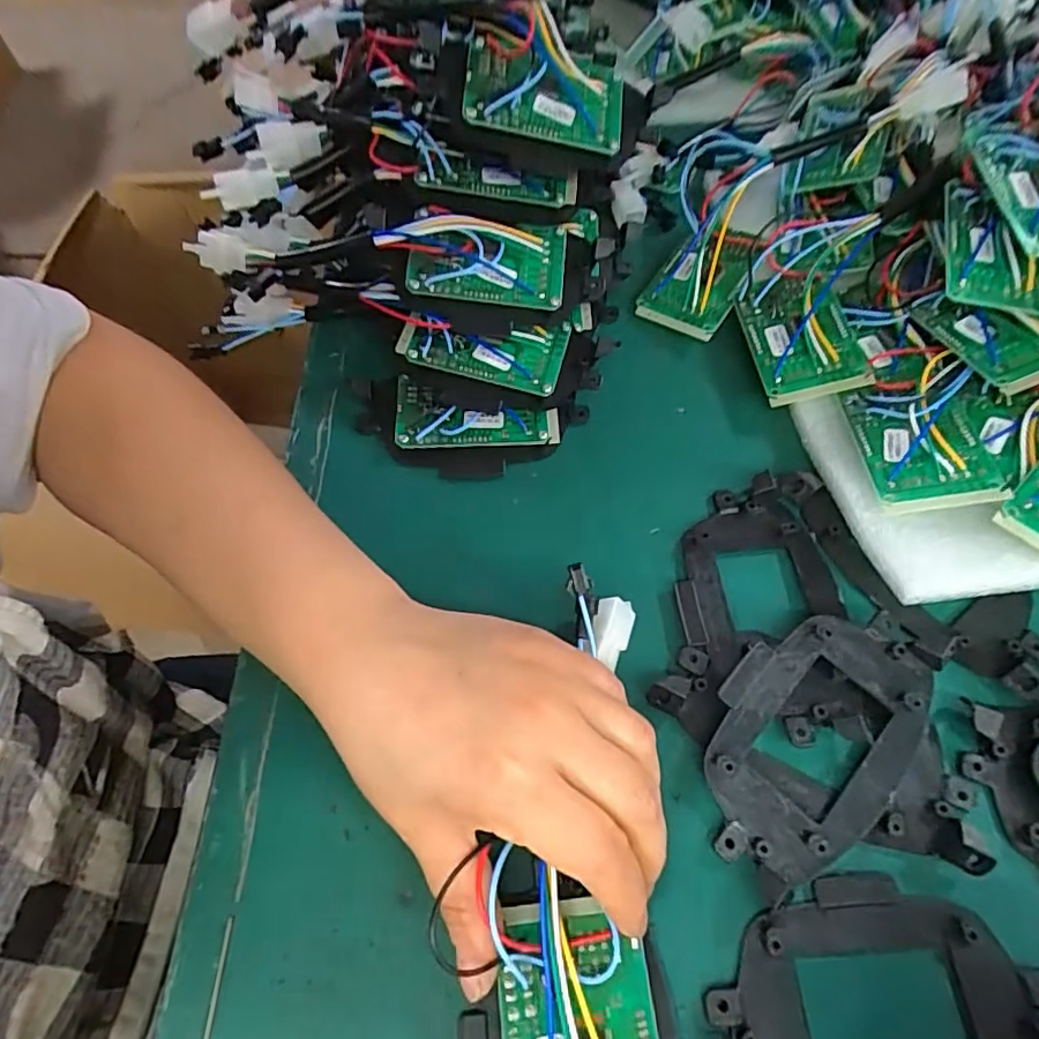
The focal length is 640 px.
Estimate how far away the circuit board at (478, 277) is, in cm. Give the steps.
Opposite edges: (406, 258), (565, 277)
Physical size ≈ 7.9 cm
Size in the image = sqrt((565 - 406)^2 + (277 - 258)^2) = 160 px
Distance = focal length * physical size / size in the image = 640 * 7.9 / 160 = 31.6 cm
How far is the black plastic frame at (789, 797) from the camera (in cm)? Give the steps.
Opposite edges: (840, 618), (731, 858)
Physical size ≈ 10.3 cm
Size in the image = sqrt((840 - 731)^2 + (858 - 618)^2) = 264 px
Distance = focal length * physical size / size in the image = 640 * 10.3 / 264 = 25.0 cm
